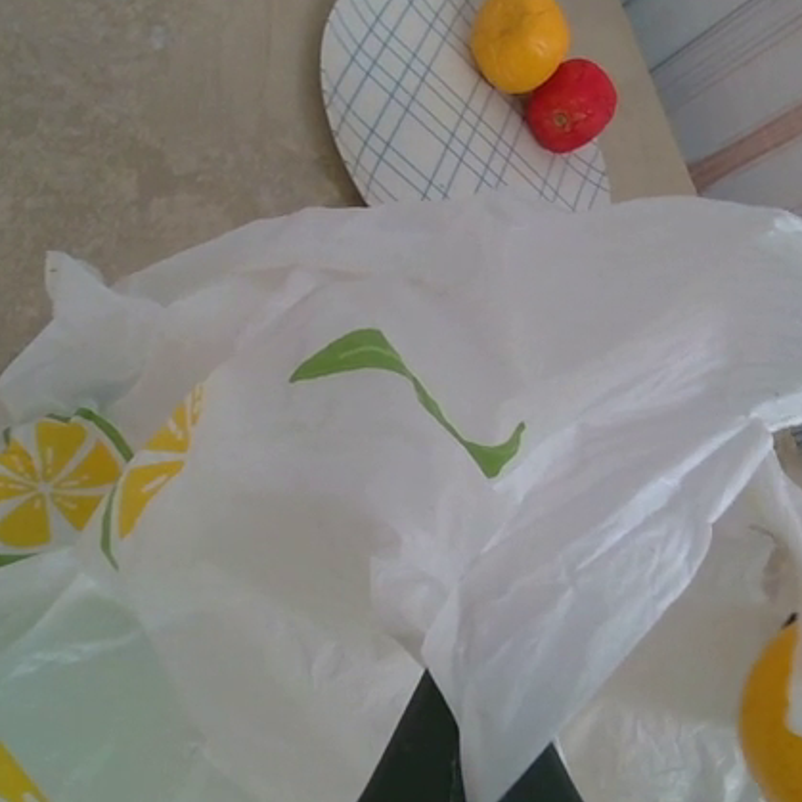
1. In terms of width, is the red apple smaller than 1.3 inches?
nope
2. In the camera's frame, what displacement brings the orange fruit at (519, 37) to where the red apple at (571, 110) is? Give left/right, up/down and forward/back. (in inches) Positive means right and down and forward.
(1.5, 1.5, 1.0)
